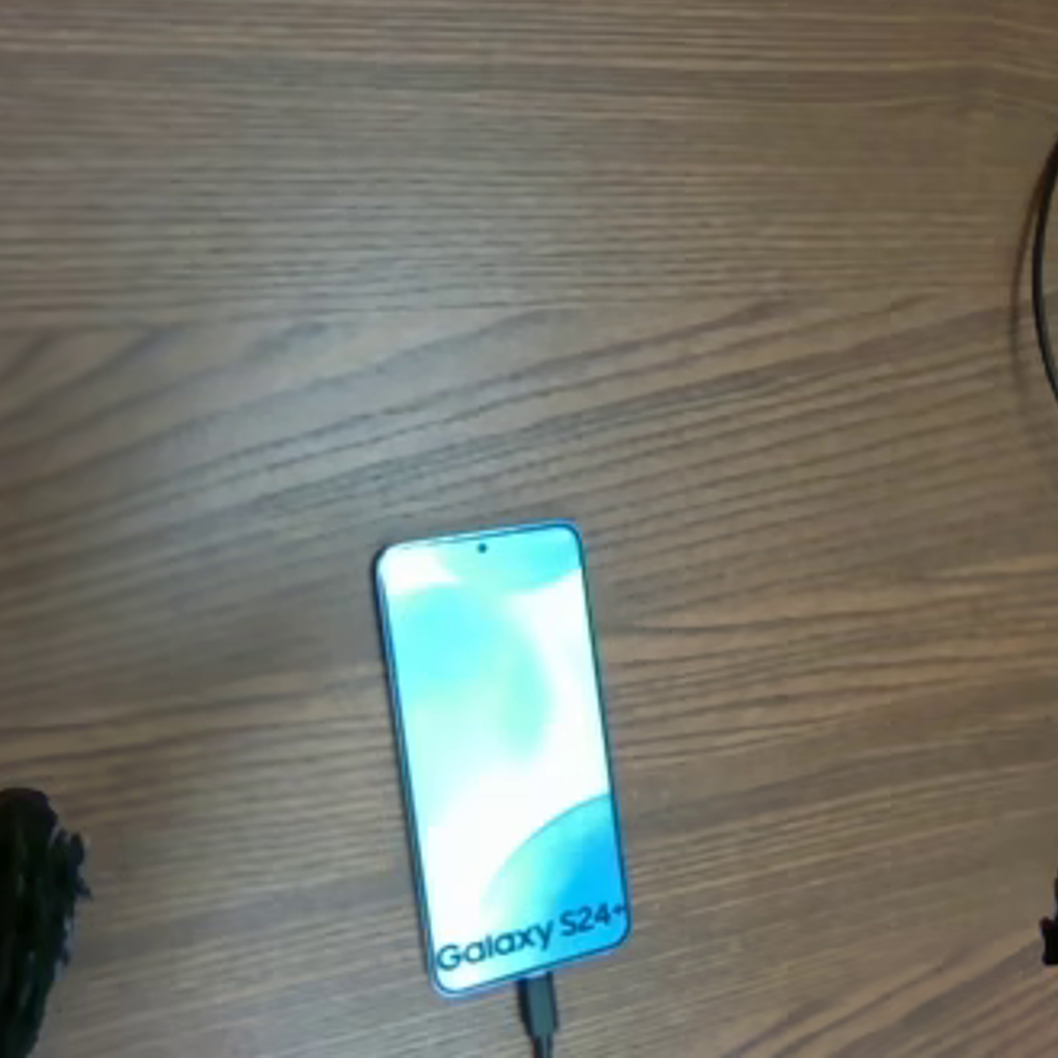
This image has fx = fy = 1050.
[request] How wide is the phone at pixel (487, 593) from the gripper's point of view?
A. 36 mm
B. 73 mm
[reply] B
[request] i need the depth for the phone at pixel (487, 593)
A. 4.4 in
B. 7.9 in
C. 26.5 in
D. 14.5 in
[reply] D
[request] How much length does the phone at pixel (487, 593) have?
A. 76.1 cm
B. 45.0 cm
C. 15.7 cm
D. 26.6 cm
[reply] C
